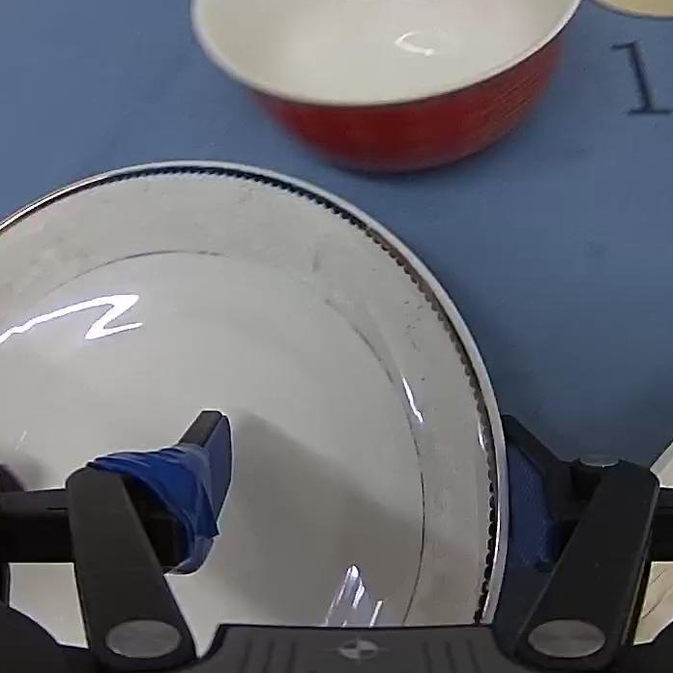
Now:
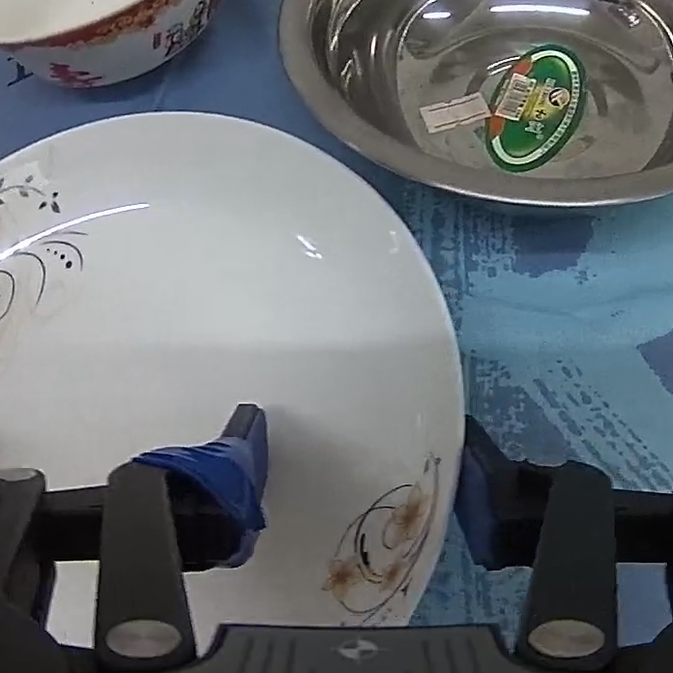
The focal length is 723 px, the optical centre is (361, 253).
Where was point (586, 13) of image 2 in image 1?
out of view
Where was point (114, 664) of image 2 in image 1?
on the gripper
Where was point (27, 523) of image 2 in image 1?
on the gripper
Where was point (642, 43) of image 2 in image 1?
out of view
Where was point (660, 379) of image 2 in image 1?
out of view
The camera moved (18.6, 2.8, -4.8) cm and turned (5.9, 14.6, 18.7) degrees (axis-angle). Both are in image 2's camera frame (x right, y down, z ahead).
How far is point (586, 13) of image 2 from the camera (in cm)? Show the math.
Same point in image 1: out of view, so can't triangulate
Depth by eye ≈ 22.3 cm
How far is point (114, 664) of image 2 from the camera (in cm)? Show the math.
Same point in image 1: it moves with the camera, so can't triangulate
Depth by eye ≈ 5.1 cm
